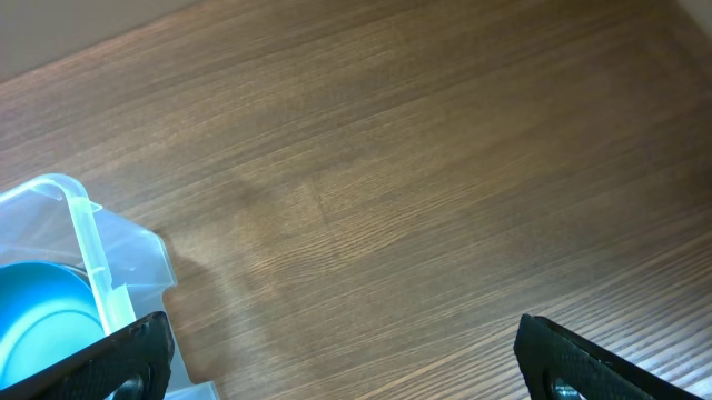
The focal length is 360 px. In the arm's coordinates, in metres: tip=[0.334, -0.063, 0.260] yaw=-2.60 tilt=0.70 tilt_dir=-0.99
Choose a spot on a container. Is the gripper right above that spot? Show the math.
Container: at (60, 231)
Going straight down, the gripper lands at: (361, 307)
Gap right in the image ~ -0.263 m
Gap up in the image ~ 0.061 m
Image right, in the arm's axes = (cos(yaw), sin(yaw)) = (cos(-2.60), sin(-2.60)) = (-0.857, -0.516)
Image up, in the arm's axes = (-sin(yaw), cos(yaw)) = (0.516, -0.857)
Move = gap right * image right + gap up * image up = -0.263 * (-0.857, -0.516) + 0.061 * (0.516, -0.857) = (0.257, 0.083) m
Target = tip + move = (0.334, -0.063) + (0.257, 0.083) = (0.591, 0.020) m
Distance to move = sqrt(0.257**2 + 0.083**2) = 0.270 m
Lined up (within 0.02 m)? 0.270 >= 0.02, so no
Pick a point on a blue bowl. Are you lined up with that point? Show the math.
Blue bowl: at (50, 326)
Going straight down, the gripper lands at: (361, 307)
Gap right in the image ~ -0.294 m
Gap up in the image ~ -0.021 m
Image right, in the arm's axes = (cos(yaw), sin(yaw)) = (cos(-2.60), sin(-2.60)) = (-0.857, -0.516)
Image up, in the arm's axes = (-sin(yaw), cos(yaw)) = (0.516, -0.857)
Move = gap right * image right + gap up * image up = -0.294 * (-0.857, -0.516) + (-0.021) * (0.516, -0.857) = (0.241, 0.170) m
Target = tip + move = (0.334, -0.063) + (0.241, 0.170) = (0.575, 0.107) m
Distance to move = sqrt(0.241**2 + 0.170**2) = 0.295 m
Lined up (within 0.02 m)? 0.295 >= 0.02, so no
